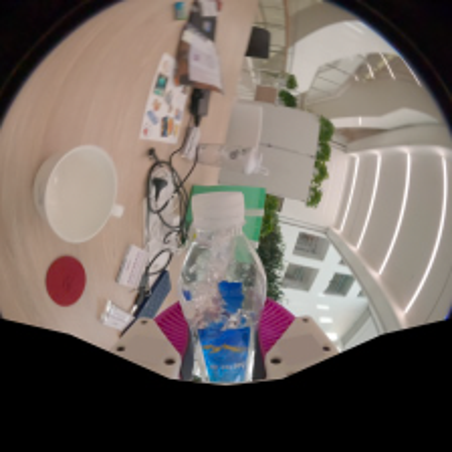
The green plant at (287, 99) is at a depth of 2.407 meters.
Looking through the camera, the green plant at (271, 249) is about 4.453 meters away.
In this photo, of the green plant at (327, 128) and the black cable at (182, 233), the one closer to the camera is the black cable.
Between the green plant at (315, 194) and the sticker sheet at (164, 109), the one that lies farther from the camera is the green plant.
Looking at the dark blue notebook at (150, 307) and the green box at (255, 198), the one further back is the green box.
